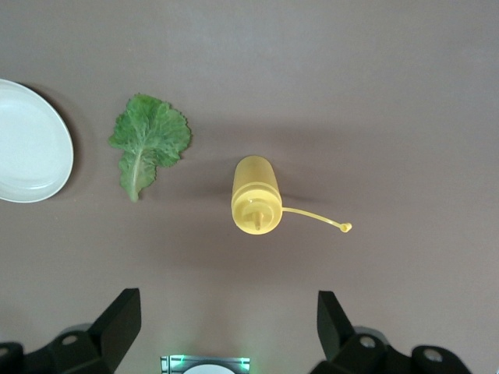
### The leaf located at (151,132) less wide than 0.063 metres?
No

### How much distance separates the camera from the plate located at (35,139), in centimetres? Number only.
49.2

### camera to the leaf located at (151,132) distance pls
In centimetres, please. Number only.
48.1

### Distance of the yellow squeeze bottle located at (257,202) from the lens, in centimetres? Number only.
35.9

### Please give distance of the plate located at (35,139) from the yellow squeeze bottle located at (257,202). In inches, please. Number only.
15.7

